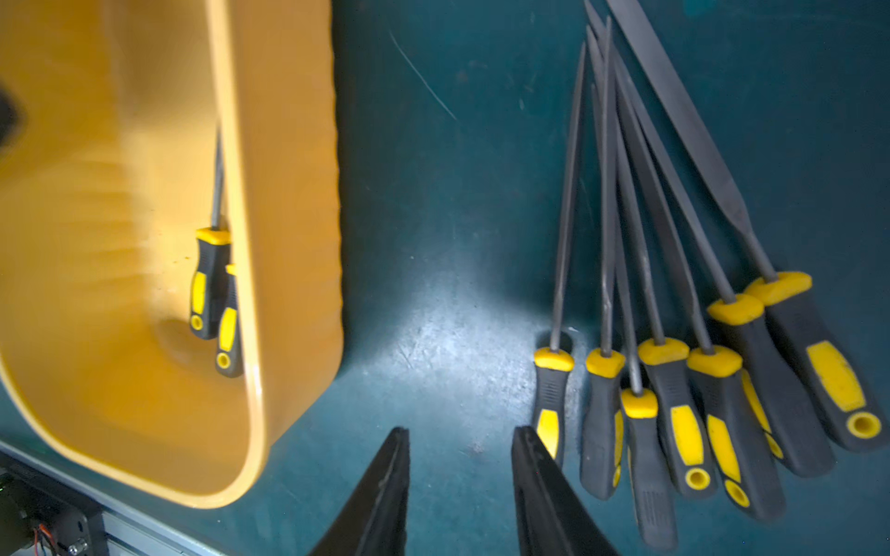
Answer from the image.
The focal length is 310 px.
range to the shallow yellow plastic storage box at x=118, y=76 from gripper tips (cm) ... 25
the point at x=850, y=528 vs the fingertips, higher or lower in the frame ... lower
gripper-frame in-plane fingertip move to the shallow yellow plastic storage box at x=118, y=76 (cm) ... left 19, then up 10
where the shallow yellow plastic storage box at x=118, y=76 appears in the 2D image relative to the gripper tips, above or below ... above
